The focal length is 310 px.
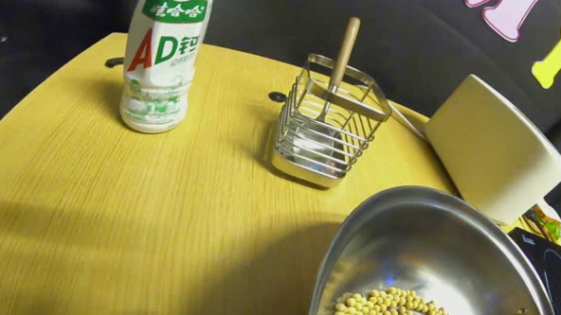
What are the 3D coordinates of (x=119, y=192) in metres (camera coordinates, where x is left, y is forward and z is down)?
(0.112, 0.190, 0.024)

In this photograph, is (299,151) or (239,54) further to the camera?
(239,54)

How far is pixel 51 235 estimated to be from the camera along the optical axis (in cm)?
14.3

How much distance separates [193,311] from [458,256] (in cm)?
22.1

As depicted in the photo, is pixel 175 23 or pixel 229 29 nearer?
pixel 175 23

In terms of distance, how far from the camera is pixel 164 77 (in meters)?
0.219

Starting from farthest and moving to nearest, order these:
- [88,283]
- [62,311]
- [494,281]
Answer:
[494,281]
[88,283]
[62,311]

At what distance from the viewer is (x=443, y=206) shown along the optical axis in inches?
8.25

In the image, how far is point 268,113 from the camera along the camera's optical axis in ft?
1.166

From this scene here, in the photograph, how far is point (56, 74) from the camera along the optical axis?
278 mm

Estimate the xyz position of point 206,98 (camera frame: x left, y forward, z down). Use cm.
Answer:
(8.2, 33.4, -7.8)

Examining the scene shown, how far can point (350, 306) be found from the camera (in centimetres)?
18.2

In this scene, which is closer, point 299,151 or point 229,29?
point 299,151

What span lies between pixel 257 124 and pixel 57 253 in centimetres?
24.2

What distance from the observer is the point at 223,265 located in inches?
7.02

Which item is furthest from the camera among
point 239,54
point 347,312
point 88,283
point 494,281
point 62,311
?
point 239,54

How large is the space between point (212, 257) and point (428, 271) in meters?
0.181

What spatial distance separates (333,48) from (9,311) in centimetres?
65.9

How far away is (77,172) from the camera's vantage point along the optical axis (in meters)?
0.188

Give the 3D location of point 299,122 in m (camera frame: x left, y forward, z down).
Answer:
(-0.017, 0.255, -0.034)

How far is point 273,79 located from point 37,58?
1.551 feet

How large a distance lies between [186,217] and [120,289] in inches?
2.93

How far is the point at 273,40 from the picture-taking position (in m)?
0.567
